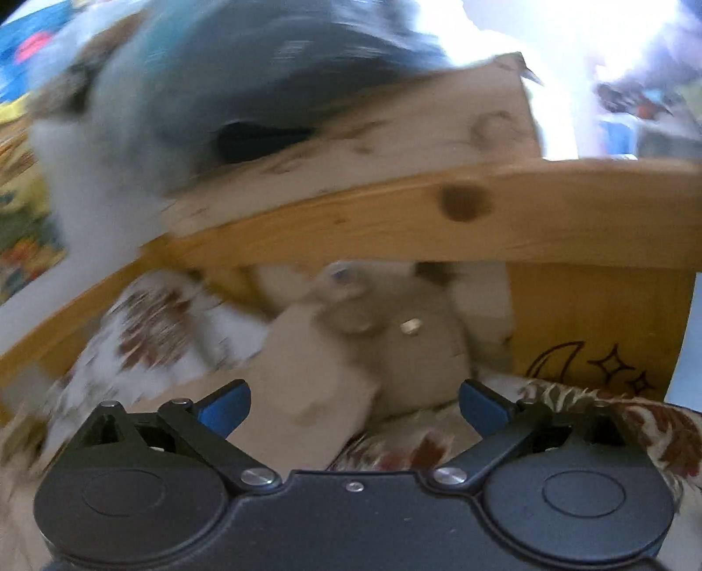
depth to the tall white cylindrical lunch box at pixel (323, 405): Not in this picture
